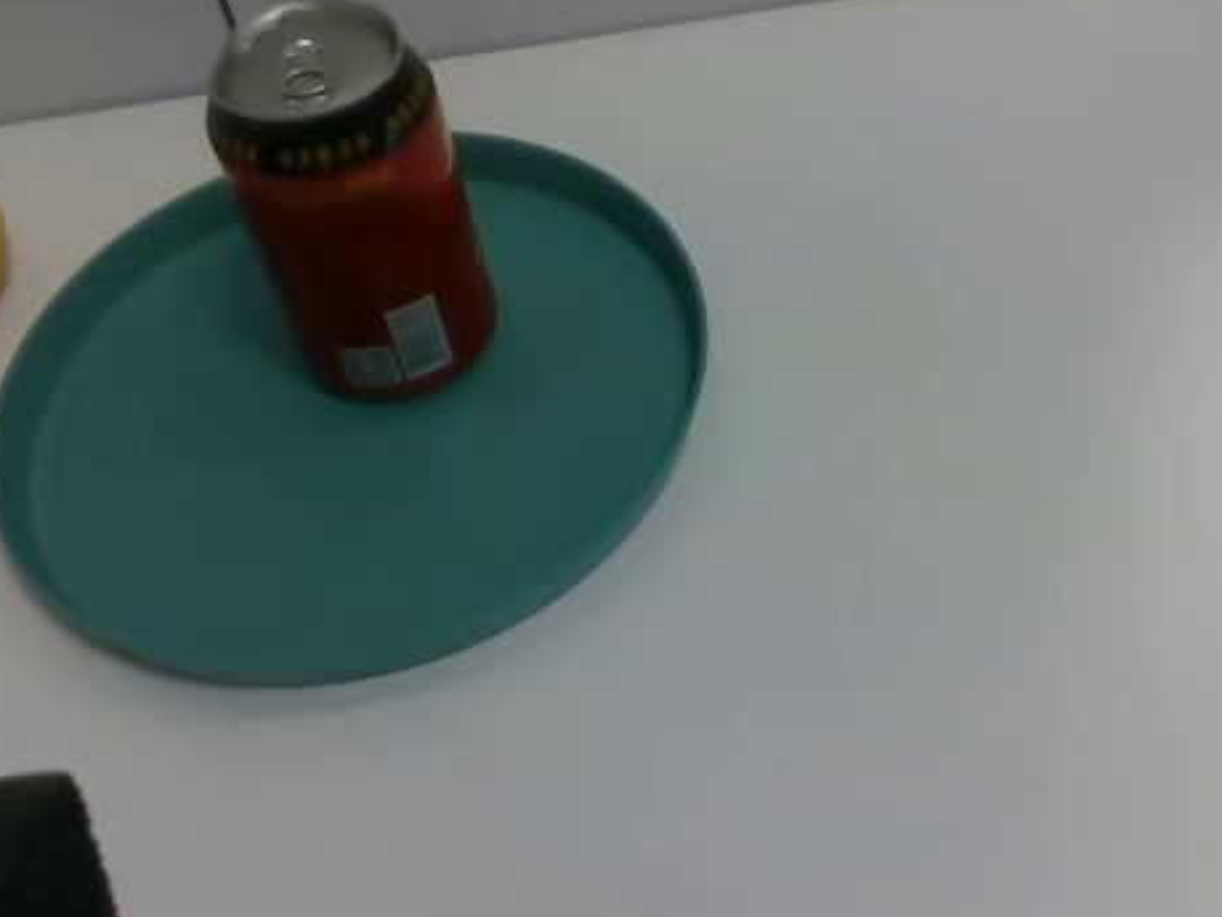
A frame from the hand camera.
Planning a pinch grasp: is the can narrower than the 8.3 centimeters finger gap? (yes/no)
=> Yes.
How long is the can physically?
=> 12 centimeters.
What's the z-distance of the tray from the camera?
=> 46 centimeters.
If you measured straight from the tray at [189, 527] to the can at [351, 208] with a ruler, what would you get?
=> 11 centimeters.
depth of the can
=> 43 centimeters.
